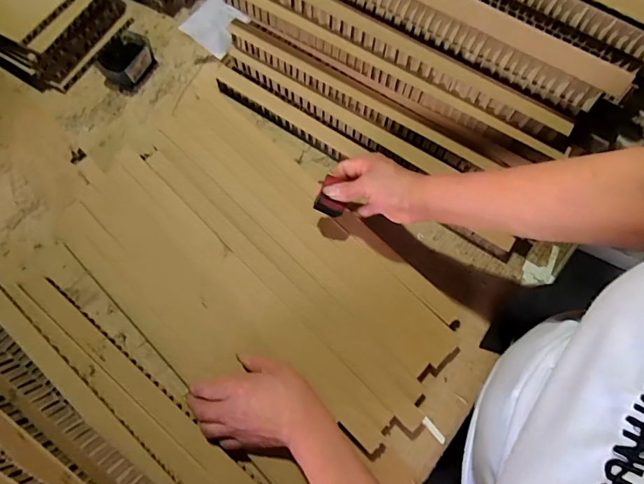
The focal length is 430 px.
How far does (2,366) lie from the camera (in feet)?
1.608

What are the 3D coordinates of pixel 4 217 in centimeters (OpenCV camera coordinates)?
(-44.5, -3.5, 60.3)

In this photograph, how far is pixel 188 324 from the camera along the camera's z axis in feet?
1.742

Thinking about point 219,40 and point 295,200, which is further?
point 219,40

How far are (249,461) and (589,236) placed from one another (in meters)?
0.434

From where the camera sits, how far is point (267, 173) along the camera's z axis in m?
0.606

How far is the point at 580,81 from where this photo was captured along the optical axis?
0.474 metres

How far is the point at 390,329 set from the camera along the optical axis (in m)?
0.544

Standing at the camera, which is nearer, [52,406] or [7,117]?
[52,406]

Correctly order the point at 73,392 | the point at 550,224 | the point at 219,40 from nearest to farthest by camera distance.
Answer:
the point at 550,224 < the point at 73,392 < the point at 219,40

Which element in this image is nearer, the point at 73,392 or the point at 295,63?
the point at 73,392

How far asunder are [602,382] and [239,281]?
1.367 ft

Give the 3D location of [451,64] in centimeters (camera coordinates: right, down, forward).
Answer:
(15.6, -21.4, 51.9)

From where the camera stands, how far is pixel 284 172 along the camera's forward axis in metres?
0.611

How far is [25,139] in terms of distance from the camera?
640 millimetres

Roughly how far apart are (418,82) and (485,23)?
9.5 centimetres

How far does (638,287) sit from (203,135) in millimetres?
541

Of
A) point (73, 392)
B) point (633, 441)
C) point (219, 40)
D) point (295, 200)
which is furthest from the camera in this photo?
point (219, 40)

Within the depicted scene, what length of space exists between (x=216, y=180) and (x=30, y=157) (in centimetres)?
28.4

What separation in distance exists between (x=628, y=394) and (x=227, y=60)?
2.098 ft

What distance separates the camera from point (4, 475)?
407 millimetres

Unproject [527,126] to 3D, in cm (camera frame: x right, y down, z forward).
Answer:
(24.8, -13.9, 52.1)

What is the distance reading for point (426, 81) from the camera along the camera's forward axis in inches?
21.49
